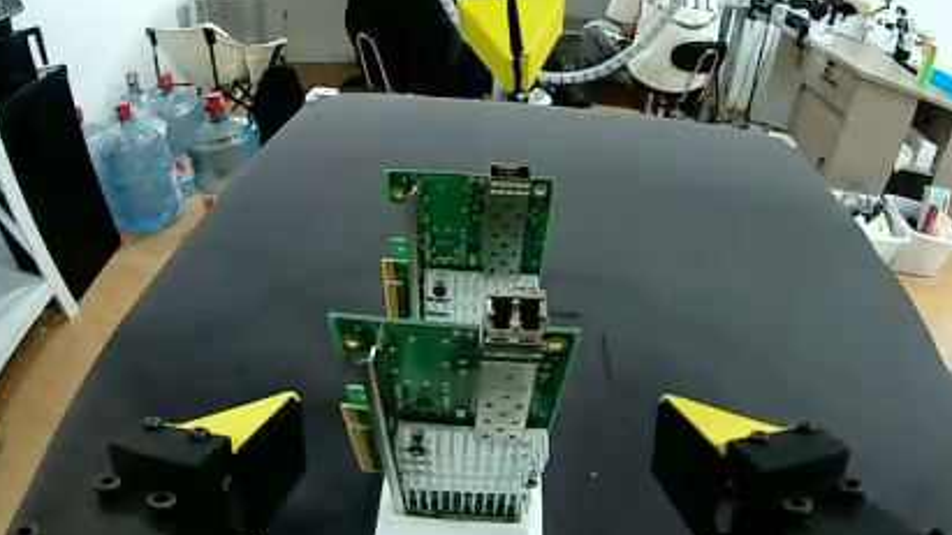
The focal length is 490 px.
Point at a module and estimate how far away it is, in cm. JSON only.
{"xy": [457, 397], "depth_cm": 13.7}
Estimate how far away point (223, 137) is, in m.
1.392
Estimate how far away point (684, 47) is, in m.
1.685
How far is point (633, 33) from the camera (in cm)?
186.0
